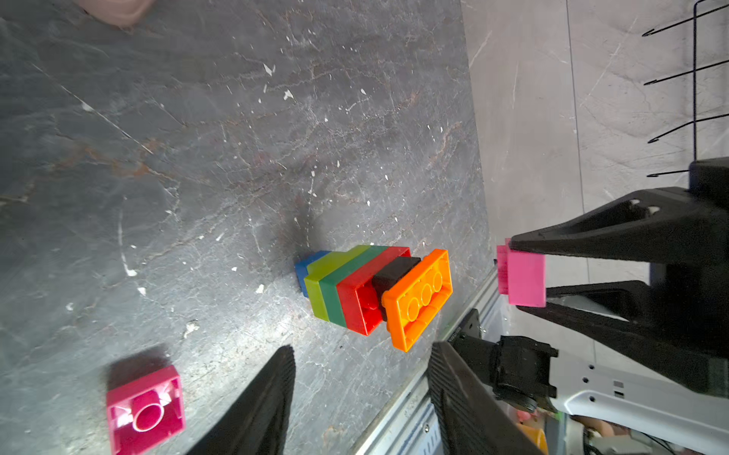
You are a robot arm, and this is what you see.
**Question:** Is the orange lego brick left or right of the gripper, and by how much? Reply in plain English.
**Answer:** Approximately 0.031 meters to the right.

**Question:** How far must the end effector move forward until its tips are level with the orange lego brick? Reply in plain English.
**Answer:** 0.051 meters more.

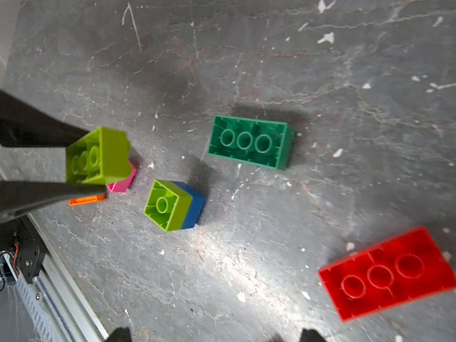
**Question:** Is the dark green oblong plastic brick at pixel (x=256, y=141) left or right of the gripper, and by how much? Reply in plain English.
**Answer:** Approximately 0.028 meters to the right.

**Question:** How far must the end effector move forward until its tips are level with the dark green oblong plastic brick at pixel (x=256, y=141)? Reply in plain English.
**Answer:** 0.136 meters more.

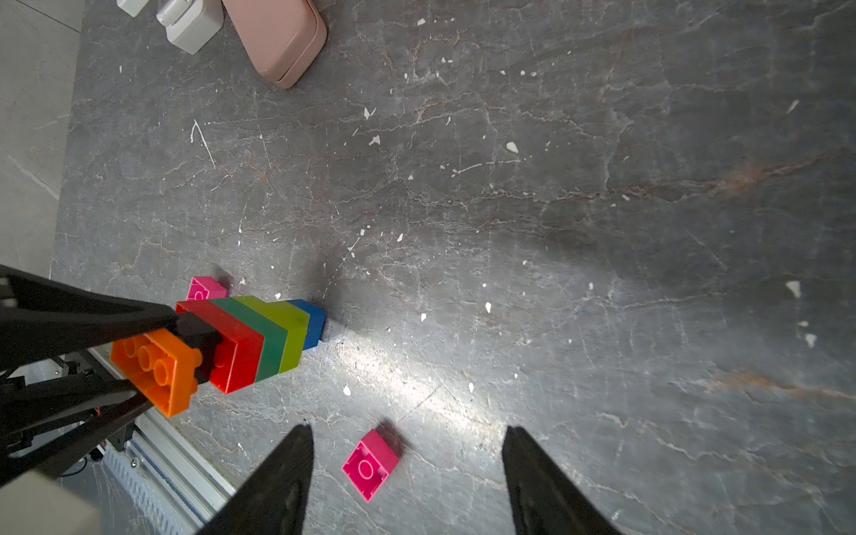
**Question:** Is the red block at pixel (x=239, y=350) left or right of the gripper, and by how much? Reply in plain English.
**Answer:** Approximately 0.105 meters to the left.

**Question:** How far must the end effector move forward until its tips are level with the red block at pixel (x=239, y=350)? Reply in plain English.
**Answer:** 0.077 meters more.

